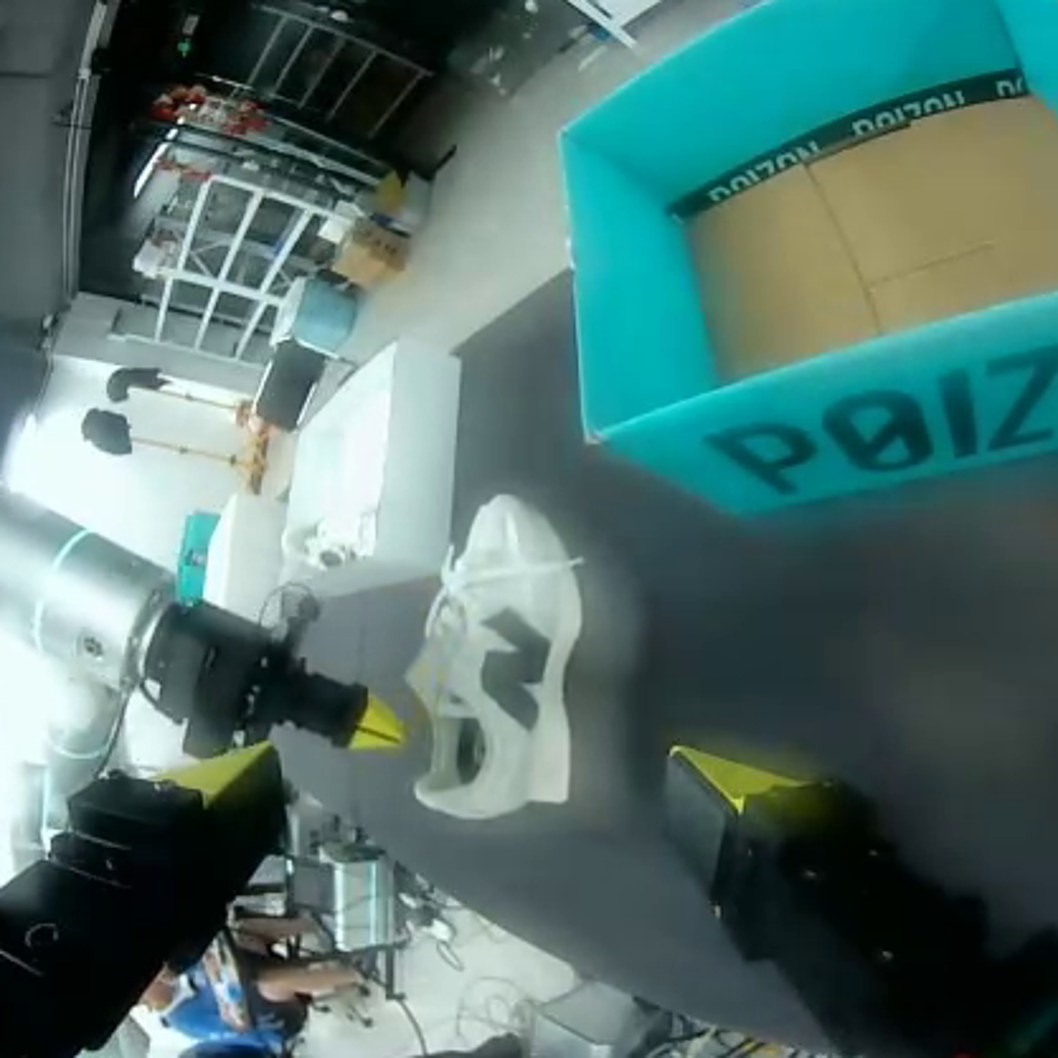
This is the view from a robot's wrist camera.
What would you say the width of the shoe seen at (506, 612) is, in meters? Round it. Around 0.12m.
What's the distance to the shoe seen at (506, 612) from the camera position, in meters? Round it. Around 0.45m.
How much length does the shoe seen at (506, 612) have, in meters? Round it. Around 0.28m.
